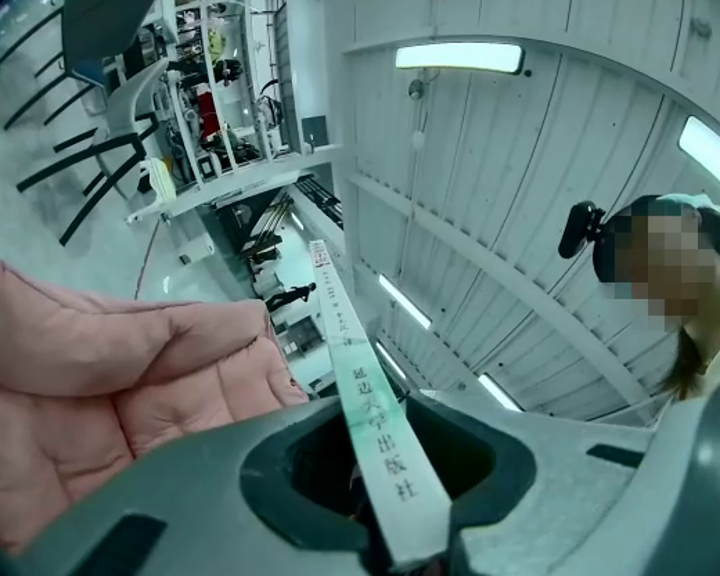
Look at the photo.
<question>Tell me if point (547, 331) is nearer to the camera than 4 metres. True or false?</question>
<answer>true</answer>
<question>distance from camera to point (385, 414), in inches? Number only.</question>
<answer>2.8</answer>
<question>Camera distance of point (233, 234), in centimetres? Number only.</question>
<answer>448.6</answer>
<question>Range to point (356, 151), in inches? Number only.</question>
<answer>121.0</answer>
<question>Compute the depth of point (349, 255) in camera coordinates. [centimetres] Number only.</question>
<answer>469.5</answer>
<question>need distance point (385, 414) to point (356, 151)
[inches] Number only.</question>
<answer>148.1</answer>
